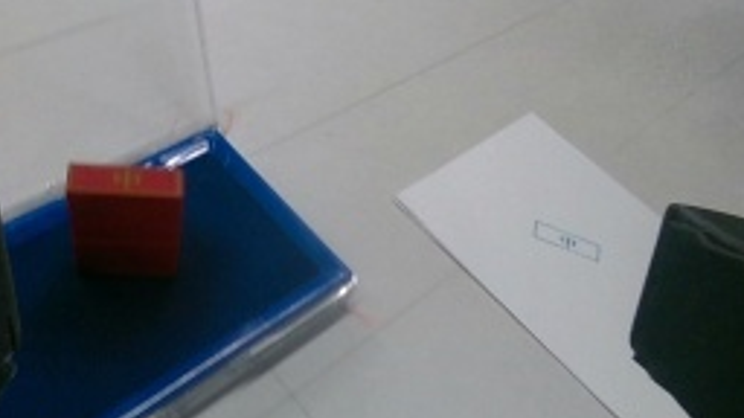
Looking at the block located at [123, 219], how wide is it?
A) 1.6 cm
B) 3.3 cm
B) 3.3 cm
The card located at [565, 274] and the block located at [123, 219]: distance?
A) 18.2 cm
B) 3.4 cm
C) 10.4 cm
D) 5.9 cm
A) 18.2 cm
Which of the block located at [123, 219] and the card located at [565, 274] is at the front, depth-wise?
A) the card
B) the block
B) the block
